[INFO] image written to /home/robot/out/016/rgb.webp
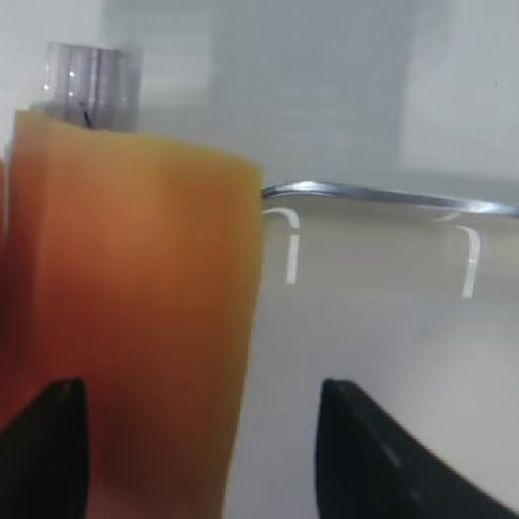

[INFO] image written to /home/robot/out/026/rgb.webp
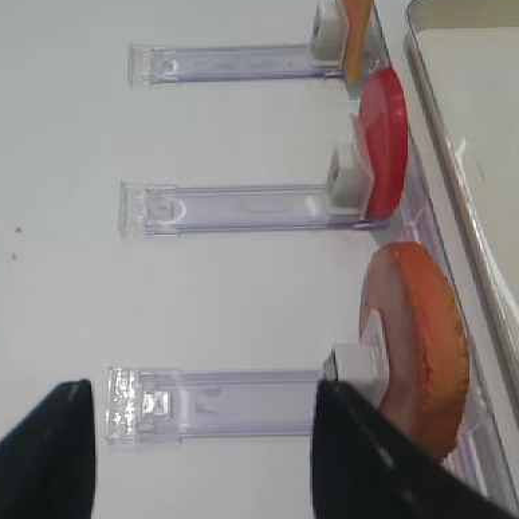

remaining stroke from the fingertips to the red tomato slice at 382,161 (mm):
241
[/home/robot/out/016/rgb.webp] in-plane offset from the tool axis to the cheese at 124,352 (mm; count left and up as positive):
+14, +13
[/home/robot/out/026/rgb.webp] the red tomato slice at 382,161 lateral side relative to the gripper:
right
